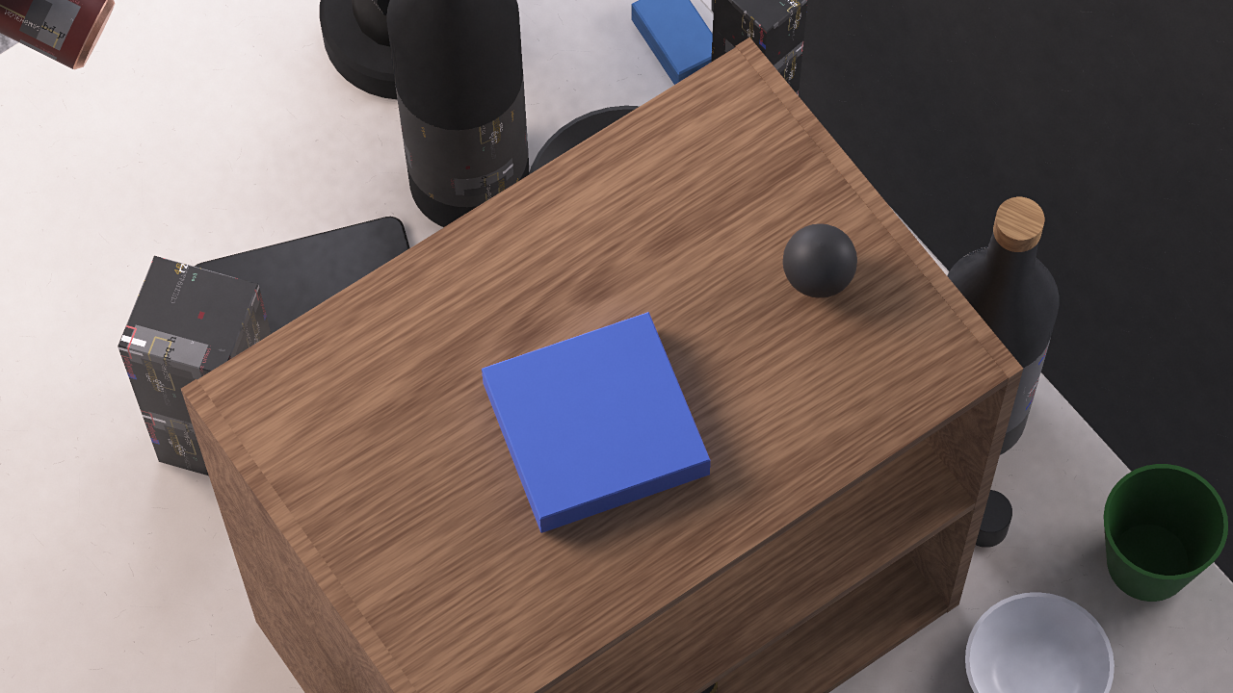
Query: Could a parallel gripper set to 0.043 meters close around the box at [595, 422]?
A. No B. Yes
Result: A.
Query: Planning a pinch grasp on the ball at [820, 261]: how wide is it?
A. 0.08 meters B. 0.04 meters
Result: B.
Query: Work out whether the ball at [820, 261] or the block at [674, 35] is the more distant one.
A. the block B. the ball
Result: A.
